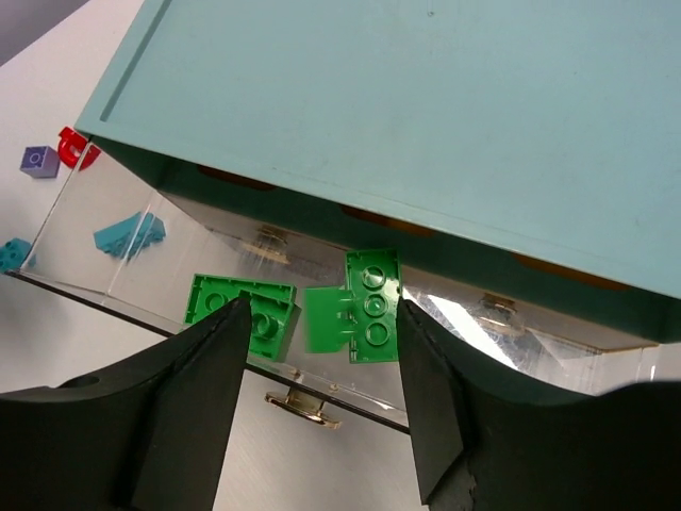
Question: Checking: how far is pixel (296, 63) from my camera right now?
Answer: 21.3 cm.

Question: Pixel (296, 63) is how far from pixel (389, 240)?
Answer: 11.1 cm.

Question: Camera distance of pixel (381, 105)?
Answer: 19.8 cm.

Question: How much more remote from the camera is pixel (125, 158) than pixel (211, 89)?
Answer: 3.3 cm.

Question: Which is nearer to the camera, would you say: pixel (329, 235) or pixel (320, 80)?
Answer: Pixel (320, 80).

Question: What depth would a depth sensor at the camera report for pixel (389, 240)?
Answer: 25.5 cm.

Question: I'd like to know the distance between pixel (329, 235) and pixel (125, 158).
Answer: 13.1 cm.

